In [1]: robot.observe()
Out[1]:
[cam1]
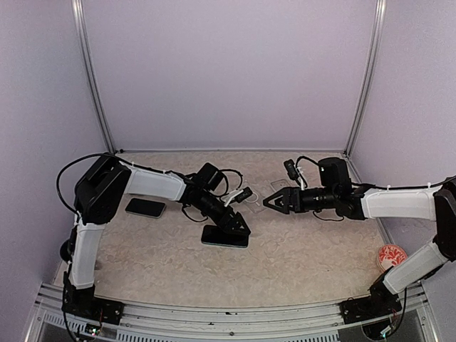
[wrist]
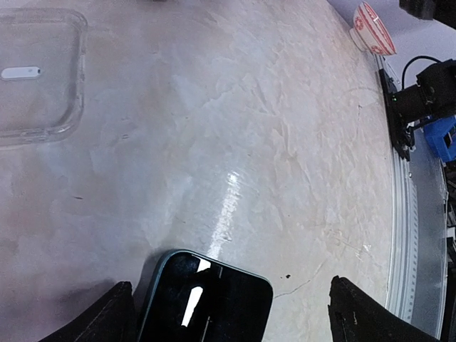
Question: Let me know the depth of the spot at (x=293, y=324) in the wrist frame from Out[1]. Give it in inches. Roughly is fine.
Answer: 6

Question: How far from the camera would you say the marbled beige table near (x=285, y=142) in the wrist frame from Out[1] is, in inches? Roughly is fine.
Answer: 7

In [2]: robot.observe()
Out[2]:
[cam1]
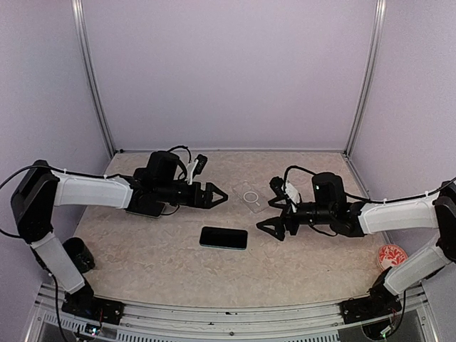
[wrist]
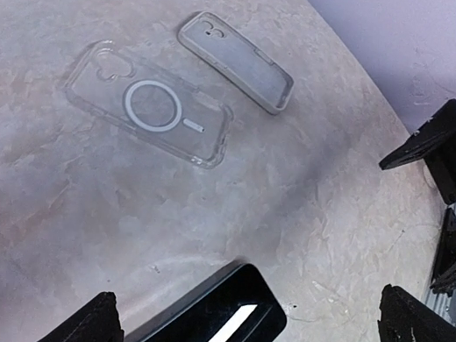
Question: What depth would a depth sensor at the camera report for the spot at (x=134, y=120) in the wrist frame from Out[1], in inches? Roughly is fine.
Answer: 5

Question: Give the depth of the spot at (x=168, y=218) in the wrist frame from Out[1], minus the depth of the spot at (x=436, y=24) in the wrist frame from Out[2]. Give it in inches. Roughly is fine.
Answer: -14

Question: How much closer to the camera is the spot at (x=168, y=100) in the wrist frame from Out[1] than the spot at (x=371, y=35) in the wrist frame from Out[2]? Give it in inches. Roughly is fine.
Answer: 18

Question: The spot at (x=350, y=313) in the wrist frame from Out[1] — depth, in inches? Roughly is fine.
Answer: 3

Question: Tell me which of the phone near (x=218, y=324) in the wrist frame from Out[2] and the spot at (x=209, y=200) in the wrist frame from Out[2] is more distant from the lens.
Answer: spot at (x=209, y=200) in the wrist frame from Out[2]

